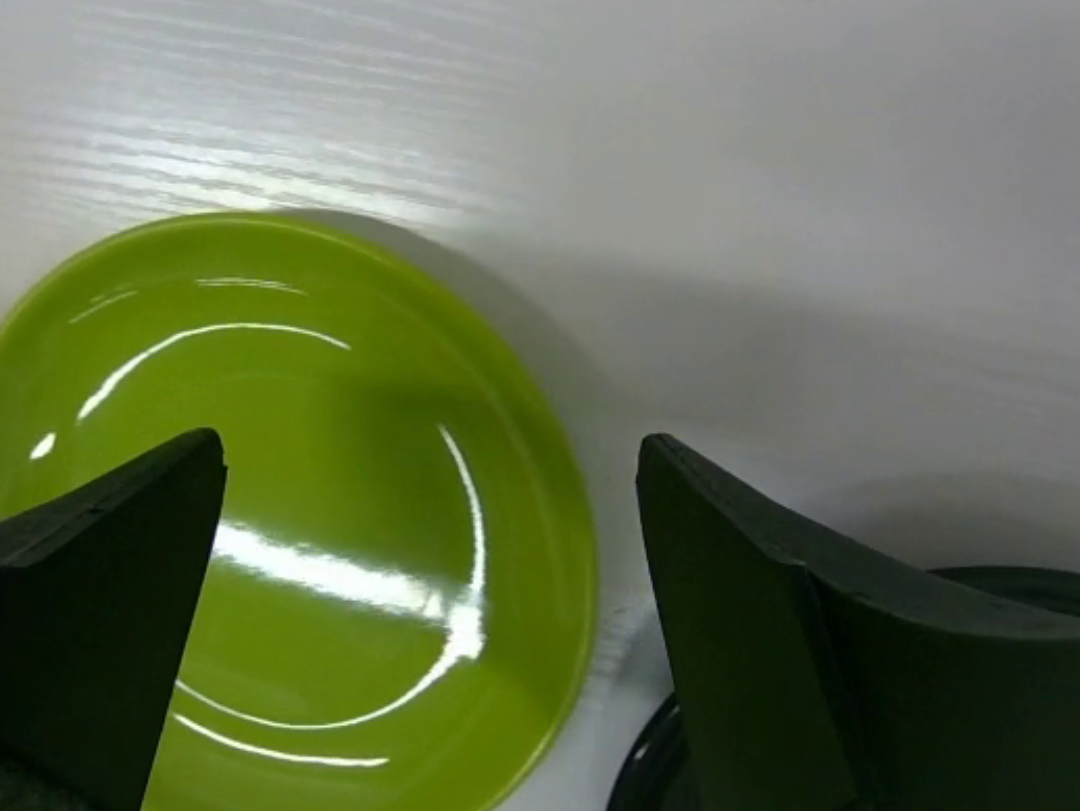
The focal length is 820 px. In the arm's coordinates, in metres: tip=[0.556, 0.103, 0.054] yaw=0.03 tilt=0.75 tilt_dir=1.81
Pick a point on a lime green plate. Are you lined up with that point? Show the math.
Lime green plate: at (386, 653)
Spot straight below the gripper: (454, 417)
Error right in the picture ≈ -0.017 m
Error up in the picture ≈ -0.057 m
Picture right, in the arm's axes = (cos(yaw), sin(yaw)) = (cos(0.03), sin(0.03)) = (1.000, 0.030)
Picture up, in the arm's axes = (-sin(yaw), cos(yaw)) = (-0.030, 1.000)
Move = error right × picture right + error up × picture up = -0.017 × (1.000, 0.030) + (-0.057) × (-0.030, 1.000) = (-0.015, -0.058) m
Target = tip + move = (0.556, 0.103) + (-0.015, -0.058) = (0.541, 0.045) m
Length of the move = √((-0.015)² + (-0.058)²) = 0.060 m
Lined up (within 0.02 m)? 0.060 ≥ 0.02, so no
